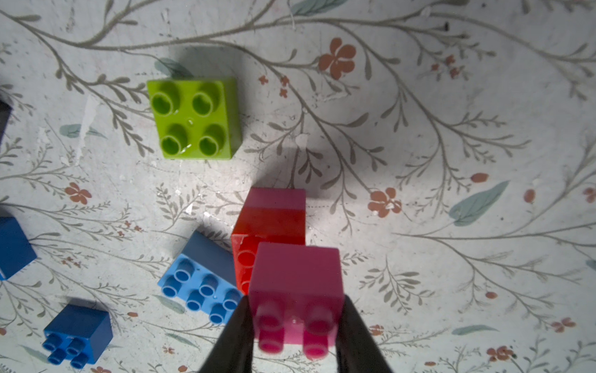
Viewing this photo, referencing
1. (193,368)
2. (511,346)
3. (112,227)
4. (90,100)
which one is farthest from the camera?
(193,368)

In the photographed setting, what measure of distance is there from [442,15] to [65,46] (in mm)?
168

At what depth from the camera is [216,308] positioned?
0.15m

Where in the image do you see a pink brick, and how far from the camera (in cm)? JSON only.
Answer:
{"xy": [295, 273], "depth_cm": 8.4}

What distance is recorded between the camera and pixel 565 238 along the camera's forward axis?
5.47 inches

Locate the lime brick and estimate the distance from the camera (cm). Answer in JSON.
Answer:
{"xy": [194, 117], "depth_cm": 9.8}

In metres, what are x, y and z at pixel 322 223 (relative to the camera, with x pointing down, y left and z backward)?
(0.020, -0.014, -0.142)

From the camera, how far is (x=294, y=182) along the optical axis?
0.13 meters

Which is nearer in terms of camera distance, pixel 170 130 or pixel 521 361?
pixel 170 130

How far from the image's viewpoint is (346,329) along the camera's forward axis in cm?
7.8

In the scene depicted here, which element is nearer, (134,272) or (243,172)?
(243,172)

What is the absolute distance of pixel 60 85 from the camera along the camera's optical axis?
113 millimetres

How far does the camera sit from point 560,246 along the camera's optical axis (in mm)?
141

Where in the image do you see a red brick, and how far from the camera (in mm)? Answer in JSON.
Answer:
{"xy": [268, 230], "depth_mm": 104}

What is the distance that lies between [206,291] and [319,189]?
86 mm

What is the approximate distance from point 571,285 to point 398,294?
0.357 ft

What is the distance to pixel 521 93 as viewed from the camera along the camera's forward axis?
4.14 inches

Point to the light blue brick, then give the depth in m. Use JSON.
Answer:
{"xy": [202, 281], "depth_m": 0.139}

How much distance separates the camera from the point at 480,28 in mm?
95

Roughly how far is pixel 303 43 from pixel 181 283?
14.0 centimetres

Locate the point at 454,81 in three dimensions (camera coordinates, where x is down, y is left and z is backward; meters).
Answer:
(-0.045, -0.071, -0.104)
